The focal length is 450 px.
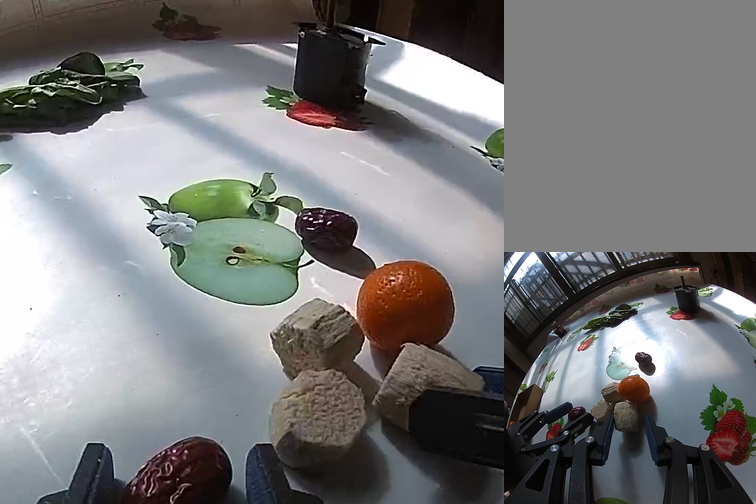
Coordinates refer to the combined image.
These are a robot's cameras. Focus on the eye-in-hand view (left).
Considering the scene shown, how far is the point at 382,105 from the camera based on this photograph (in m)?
0.364

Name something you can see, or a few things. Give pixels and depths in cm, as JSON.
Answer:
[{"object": "orange", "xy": [404, 304], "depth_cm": 14.0}]

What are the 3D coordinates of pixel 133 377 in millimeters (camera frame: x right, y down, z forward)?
(-38, 41, 139)

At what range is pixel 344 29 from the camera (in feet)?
1.125

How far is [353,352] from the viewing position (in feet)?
0.453

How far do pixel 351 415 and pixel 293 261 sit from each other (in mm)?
84

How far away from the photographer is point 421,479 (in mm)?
122

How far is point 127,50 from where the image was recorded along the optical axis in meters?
0.439

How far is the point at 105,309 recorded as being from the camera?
160 millimetres

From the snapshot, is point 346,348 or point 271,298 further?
point 271,298

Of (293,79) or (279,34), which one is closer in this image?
(293,79)

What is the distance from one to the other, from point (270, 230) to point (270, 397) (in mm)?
89

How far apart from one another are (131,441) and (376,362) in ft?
0.294

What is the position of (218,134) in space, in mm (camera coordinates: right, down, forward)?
(-19, -75, 281)

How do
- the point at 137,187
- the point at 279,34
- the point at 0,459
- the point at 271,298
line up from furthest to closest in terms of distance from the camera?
the point at 279,34, the point at 137,187, the point at 271,298, the point at 0,459

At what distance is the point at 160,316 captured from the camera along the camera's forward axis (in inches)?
6.30

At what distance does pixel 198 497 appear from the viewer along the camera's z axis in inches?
3.85

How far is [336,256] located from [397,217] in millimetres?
53
